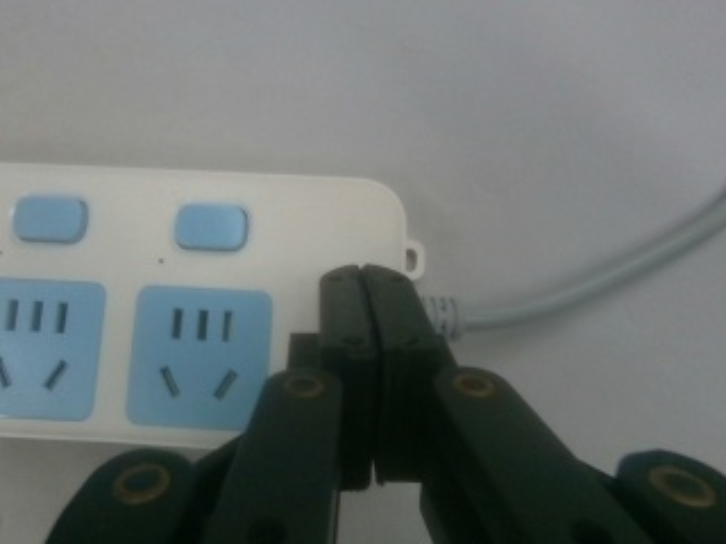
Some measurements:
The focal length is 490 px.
(1) In this image, which is closer: pixel 429,205 or the power strip at pixel 121,307?
Solution: The power strip at pixel 121,307
(2) Which sits further from the lens, pixel 173,420 or pixel 364,377?
Solution: Pixel 173,420
(3) How far is pixel 550,37 from where the picture was taken in cm?
Solution: 17.2 centimeters
(4) Who's closer to the camera, pixel 200,55 or pixel 191,295?
Solution: Pixel 191,295
(5) How far off is pixel 250,23 from whoever took this picture in cm?
Solution: 16.4 centimeters
(6) how far apart pixel 191,295 and the power strip at pixel 121,307
Measure in cm.
Solution: 1.8 centimeters
(7) How far is pixel 250,23 from pixel 429,205 in cm?
Solution: 8.6 centimeters
